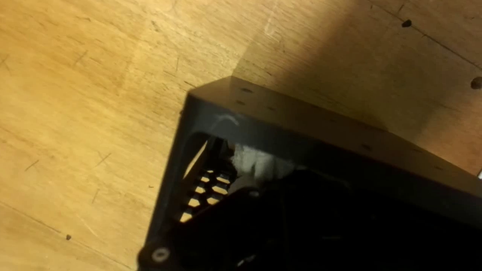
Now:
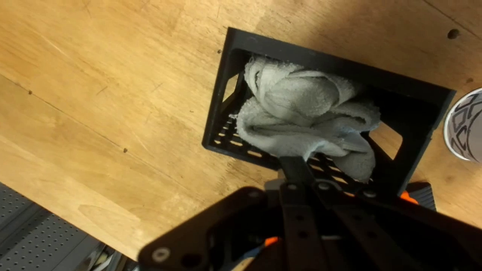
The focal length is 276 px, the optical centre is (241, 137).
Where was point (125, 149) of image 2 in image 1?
[69, 236]
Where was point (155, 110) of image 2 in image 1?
[104, 186]
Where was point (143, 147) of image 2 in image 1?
[91, 233]
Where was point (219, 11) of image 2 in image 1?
[178, 63]
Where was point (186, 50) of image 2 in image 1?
[139, 112]
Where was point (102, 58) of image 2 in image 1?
[30, 125]
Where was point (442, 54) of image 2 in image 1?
[465, 108]
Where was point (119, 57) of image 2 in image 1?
[52, 122]
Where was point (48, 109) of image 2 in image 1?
out of view
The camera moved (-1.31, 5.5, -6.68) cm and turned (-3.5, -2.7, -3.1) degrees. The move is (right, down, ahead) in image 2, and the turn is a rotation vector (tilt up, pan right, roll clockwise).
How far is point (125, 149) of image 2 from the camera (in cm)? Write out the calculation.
Same point in image 1: (69, 236)
Lens distortion: small
With the camera's turn undone = (69, 236) rotated by (3.5, 2.7, 3.1) degrees = (85, 206)
Shift in y = 206 - 149 = 57 px
Pixels from centre = 206 - 137 = 69 px
Depth = (focal length * move down - pixels from centre * move ahead) / shift = (276 * 5.5 - 69 * (-6.68)) / 57 = (1518 - (-460.92)) / 57 = 1978.92 / 57 = 34.7 cm
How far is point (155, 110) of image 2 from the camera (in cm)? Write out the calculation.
Same point in image 1: (104, 186)
Lens distortion: small
With the camera's turn undone = (104, 186) rotated by (3.5, 2.7, 3.1) degrees = (119, 161)
Shift in y = 161 - 110 = 51 px
Pixels from centre = 161 - 137 = 24 px
Depth = (focal length * move down - pixels from centre * move ahead) / shift = (276 * 5.5 - 24 * (-6.68)) / 51 = (1518 - (-160.32)) / 51 = 1678.32 / 51 = 32.9 cm
